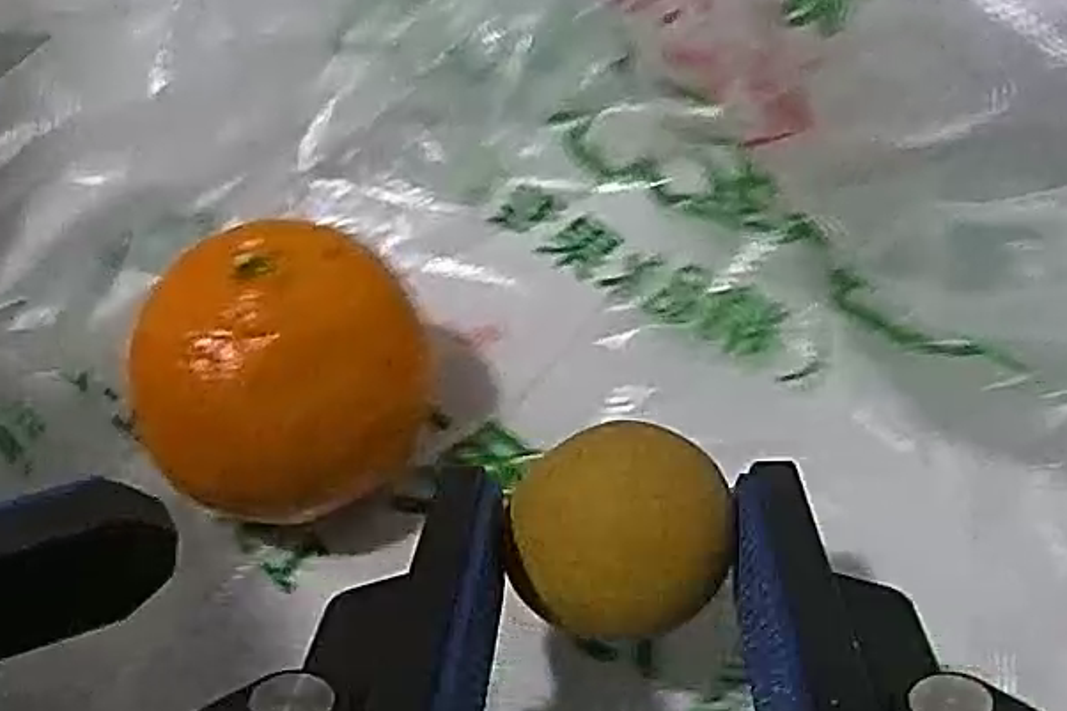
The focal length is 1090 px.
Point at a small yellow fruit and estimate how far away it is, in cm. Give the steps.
Pixel: (617, 527)
Opposite edges: (616, 420), (623, 644)
Size in pixels = √((623 - 616)² + (644 - 420)²) = 224 px
Actual size ≈ 2.5 cm
Depth = focal length · actual size / size in pixels = 1090 · 2.5 / 224 = 12.2 cm
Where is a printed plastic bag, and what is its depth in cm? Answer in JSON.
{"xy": [807, 183], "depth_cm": 14.9}
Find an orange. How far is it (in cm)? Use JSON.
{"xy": [277, 371], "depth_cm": 13.8}
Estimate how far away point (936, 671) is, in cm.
8.5
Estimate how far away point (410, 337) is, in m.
0.150
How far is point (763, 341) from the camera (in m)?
0.171
